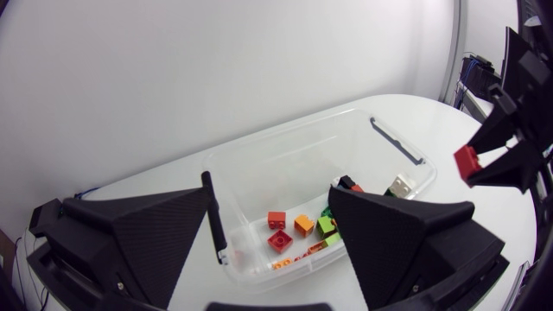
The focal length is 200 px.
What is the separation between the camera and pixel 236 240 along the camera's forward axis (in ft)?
0.663

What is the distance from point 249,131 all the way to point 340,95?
352 millimetres

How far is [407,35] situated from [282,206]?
2.929ft

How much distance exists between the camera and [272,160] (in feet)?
0.983

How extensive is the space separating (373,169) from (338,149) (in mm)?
77

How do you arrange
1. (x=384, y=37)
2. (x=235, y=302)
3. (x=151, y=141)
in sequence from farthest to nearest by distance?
(x=384, y=37) → (x=151, y=141) → (x=235, y=302)

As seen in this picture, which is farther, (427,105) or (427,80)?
(427,80)

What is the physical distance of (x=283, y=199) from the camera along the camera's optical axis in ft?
1.160

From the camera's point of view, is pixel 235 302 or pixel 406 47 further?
pixel 406 47

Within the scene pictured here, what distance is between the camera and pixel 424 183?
17.6cm

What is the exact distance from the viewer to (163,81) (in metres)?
0.412

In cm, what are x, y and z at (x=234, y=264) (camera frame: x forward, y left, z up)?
(15.1, 3.1, -11.3)

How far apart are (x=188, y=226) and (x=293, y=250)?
0.915ft

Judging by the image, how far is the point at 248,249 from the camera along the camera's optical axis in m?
0.246

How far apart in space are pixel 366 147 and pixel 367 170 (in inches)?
1.82

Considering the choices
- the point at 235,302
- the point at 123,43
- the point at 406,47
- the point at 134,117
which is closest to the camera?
the point at 235,302

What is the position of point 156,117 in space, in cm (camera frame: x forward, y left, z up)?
(45.4, 29.3, 6.0)

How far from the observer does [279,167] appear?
310 mm

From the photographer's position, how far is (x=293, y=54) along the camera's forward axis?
0.508 m

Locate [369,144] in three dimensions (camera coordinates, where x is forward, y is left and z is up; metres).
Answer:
(0.314, -0.178, -0.007)

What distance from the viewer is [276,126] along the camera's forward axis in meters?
0.611

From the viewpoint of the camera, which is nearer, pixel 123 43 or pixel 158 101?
pixel 123 43

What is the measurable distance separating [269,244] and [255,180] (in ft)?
0.424
